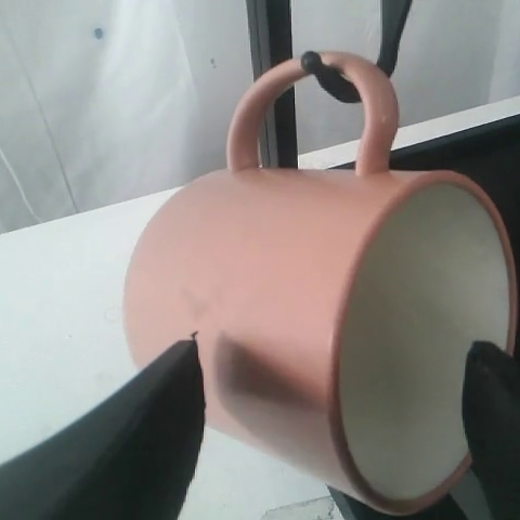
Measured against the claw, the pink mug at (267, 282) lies left.
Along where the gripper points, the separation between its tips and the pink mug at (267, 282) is 0.008 meters.
